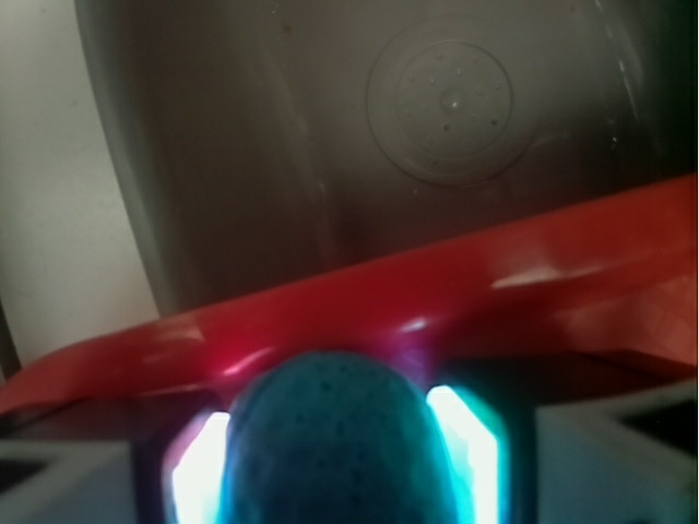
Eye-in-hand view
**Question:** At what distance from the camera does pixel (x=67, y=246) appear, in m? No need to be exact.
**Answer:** roughly 0.08m

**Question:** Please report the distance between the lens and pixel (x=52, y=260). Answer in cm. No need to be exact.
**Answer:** roughly 8cm

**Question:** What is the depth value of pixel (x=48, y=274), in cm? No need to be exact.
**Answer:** roughly 8cm

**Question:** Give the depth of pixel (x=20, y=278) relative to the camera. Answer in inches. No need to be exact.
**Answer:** roughly 3in

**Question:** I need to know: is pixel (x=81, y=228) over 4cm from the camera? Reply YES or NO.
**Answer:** YES

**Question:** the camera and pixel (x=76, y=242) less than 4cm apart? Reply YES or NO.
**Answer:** NO

